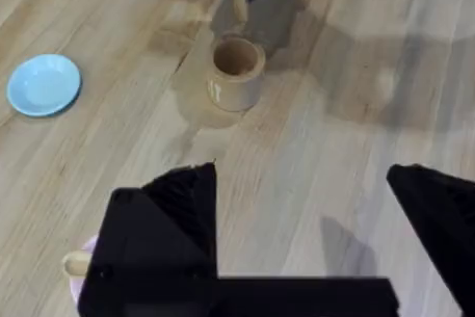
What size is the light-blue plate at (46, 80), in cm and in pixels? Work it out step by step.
Actual span ≈ 8.0 cm
Opposite edges: (7, 85), (80, 85)
Span in the image = 80 - 7 = 73 px
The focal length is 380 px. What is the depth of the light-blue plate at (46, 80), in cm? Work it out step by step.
Depth = focal length · actual span / span in the image = 380 · 8.0 / 73 = 41.6 cm
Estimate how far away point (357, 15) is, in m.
0.460
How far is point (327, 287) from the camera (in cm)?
9.1
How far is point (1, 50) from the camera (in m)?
0.449
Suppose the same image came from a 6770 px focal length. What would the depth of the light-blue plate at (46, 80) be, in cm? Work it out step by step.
Depth = focal length · actual span / span in the image = 6770 · 8.0 / 73 = 741.9 cm
